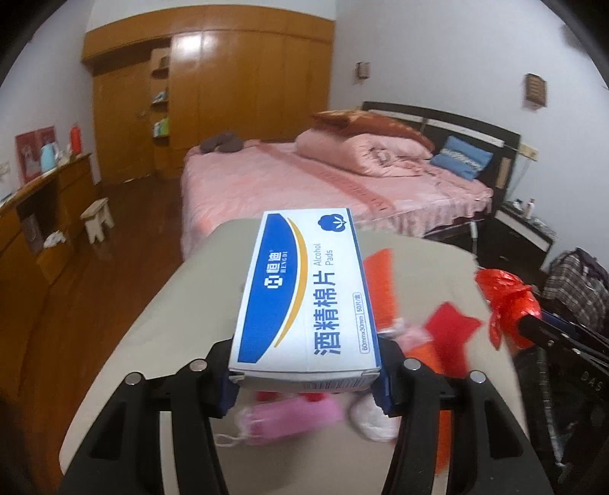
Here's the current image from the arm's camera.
| point [126, 165] camera range | 2.47 meters. |
| distance from point [307, 89] to point [200, 320] | 3.48 meters. |
| camera depth of point [368, 245] | 0.44 meters. |
| nearest pick (point [265, 245], point [307, 89]) | Point [265, 245]. |
| camera distance point [196, 299] minus point [403, 430] | 0.26 meters. |
| straight-line distance point [126, 165] to point [265, 245] | 3.76 meters. |
| point [200, 320] depth value | 0.28 meters. |
